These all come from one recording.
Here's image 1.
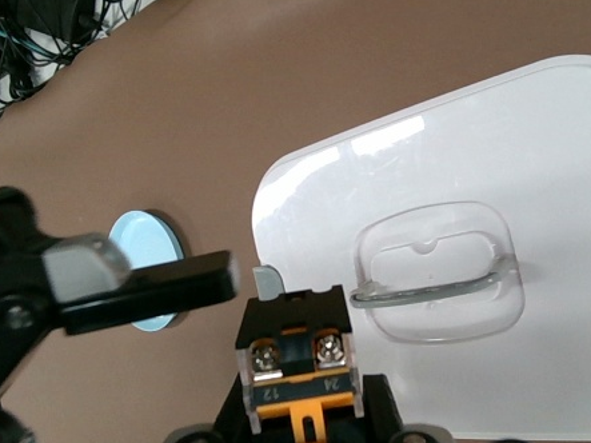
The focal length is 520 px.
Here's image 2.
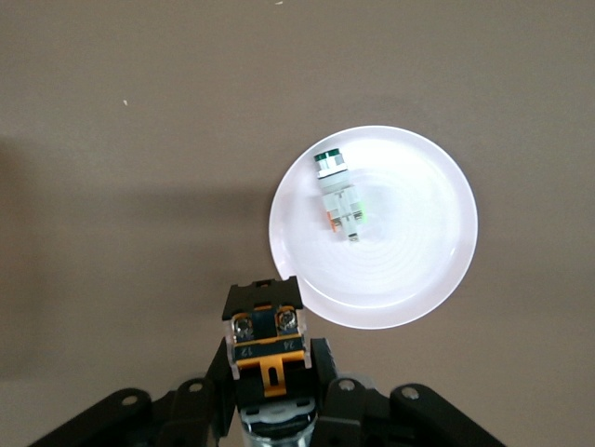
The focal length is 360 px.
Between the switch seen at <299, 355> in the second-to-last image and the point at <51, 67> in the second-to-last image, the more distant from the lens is the point at <51, 67> in the second-to-last image.
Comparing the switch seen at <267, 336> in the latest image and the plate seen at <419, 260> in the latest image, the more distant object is the plate.
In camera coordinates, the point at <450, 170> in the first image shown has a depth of thirteen inches.
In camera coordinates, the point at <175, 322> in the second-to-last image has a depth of thirty-two inches.
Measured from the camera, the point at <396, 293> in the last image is fourteen inches away.
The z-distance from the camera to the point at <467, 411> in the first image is fourteen inches.
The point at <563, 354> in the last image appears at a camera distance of fourteen inches.
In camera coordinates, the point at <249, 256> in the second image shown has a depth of fourteen inches.
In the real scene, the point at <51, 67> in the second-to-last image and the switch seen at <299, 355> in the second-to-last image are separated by thirty-nine inches, point to point.
